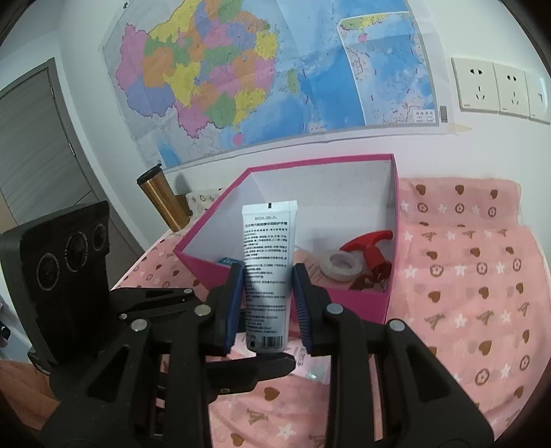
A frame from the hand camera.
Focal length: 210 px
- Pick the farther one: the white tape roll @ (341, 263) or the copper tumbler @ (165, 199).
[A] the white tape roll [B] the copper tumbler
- B
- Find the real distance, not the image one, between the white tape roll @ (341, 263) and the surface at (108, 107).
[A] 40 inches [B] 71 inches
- A
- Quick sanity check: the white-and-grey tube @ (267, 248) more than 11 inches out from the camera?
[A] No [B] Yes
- A
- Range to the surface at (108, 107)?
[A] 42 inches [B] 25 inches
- B
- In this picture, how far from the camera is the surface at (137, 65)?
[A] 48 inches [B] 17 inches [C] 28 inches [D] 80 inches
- B
